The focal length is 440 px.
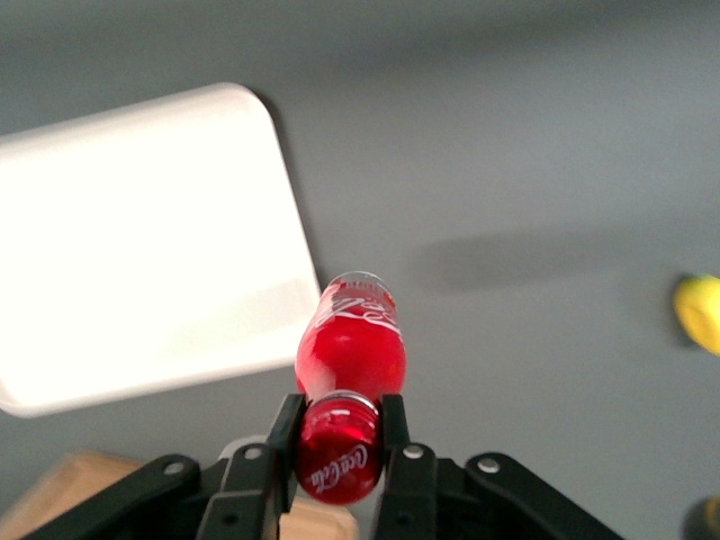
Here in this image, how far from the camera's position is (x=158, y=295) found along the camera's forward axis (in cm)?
42.8

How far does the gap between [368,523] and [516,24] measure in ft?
1.831

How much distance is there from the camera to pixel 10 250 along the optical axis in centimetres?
41.0

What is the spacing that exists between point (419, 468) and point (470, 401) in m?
0.400

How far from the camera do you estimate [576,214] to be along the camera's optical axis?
1.357 ft

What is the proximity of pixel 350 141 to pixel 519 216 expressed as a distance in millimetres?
174

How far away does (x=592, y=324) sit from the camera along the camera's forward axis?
45.0cm

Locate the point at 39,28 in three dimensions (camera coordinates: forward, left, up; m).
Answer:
(0.355, 0.268, 0.199)

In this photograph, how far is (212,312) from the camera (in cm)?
43.4

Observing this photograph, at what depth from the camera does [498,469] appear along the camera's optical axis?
0.326ft

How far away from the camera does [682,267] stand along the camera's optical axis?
433 mm

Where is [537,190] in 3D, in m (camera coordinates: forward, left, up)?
(0.406, -0.161, 0.075)

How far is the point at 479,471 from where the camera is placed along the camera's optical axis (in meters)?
0.101

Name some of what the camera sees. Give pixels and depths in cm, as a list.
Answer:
- bottle (351, 351): 17.6 cm
- cream tray (135, 249): 41.3 cm

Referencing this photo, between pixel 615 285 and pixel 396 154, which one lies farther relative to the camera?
pixel 615 285

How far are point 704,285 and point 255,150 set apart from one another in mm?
439

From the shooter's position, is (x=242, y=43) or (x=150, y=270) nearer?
(x=242, y=43)
